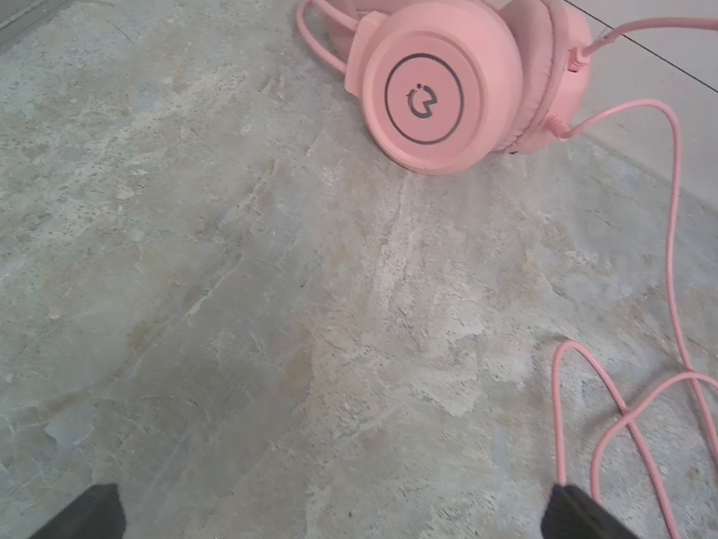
[request] What distance separates the surface at <508, 512> from the camera, in mm?
[reply] Roughly 230 mm from the viewpoint.
[request] How far off is the surface at <508, 512> from the surface at <375, 442>, in mm?
[reply] It's about 74 mm.
[request] The surface at <324, 81> and the surface at <49, 95>: which is further from the camera?
[reply] The surface at <324, 81> is more distant.
[request] Give me the range from the camera to the surface at <375, 442>. Measure in mm.
[reply] Maybe 220 mm.
[request] Please determine whether the surface at <140, 120> is closer to the camera than the surface at <218, 82>. (Y/N)
[reply] Y.
